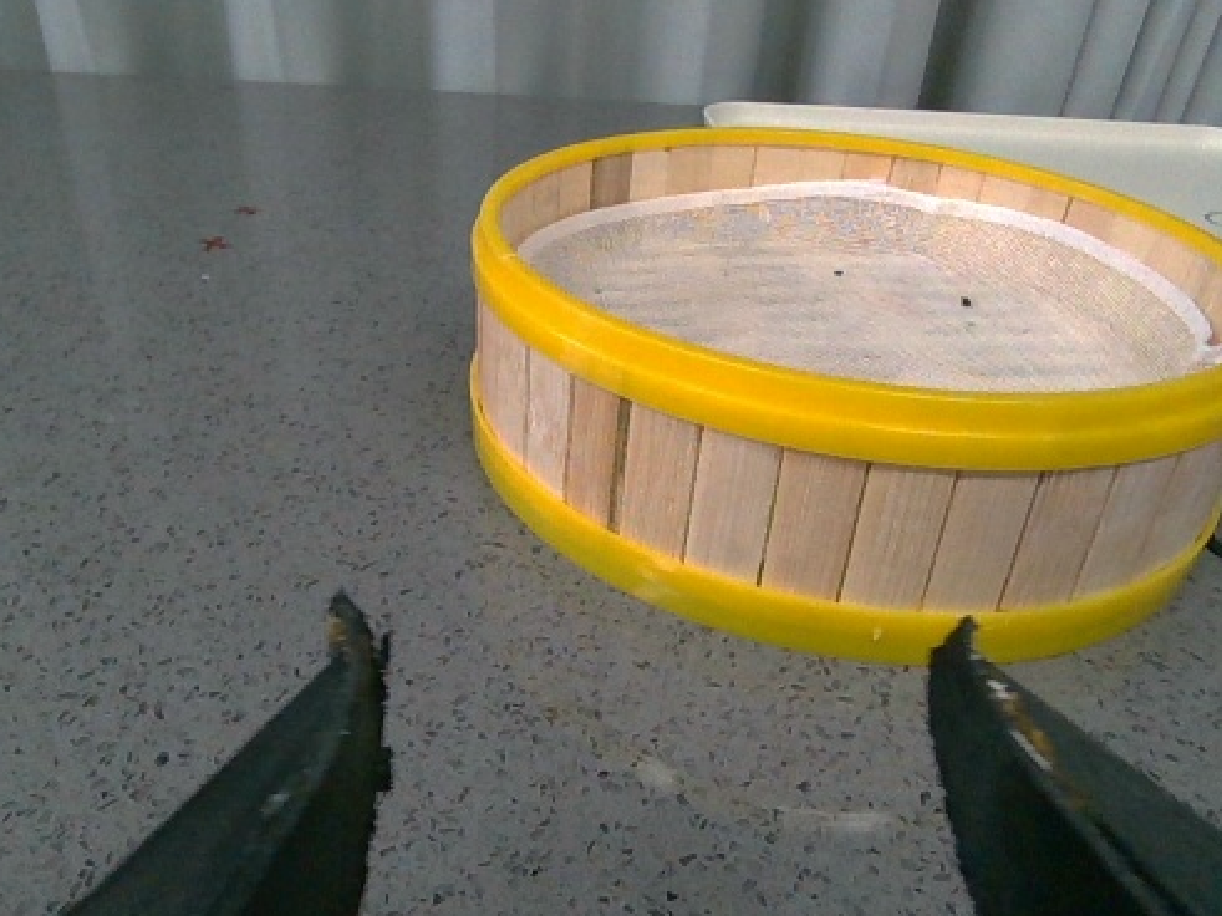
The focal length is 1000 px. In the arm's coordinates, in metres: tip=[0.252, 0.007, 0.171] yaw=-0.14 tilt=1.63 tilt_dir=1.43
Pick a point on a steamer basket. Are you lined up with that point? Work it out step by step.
Steamer basket: pixel (820, 514)
Going straight down, the gripper lands: below the picture
Offset right in the picture ≈ 0.047 m
Offset up in the picture ≈ 0.097 m
Picture right, in the arm's axes = (cos(yaw), sin(yaw)) = (cos(-0.14), sin(-0.14)) = (0.990, -0.140)
Picture up, in the arm's axes = (-sin(yaw), cos(yaw)) = (0.140, 0.990)
Move = offset right · picture right + offset up · picture up = 0.047 · (0.990, -0.140) + 0.097 · (0.140, 0.990) = (0.060, 0.089) m
New position = tip + move = (0.252, 0.007) + (0.060, 0.089) = (0.312, 0.096) m
Length of the move = √(0.060² + 0.089²) = 0.107 m
Lined up (within 0.02 m)? 0.107 ≥ 0.02, so no
